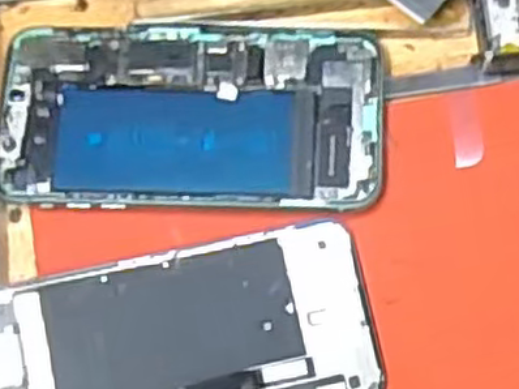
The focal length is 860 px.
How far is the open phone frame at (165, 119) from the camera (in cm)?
33.5
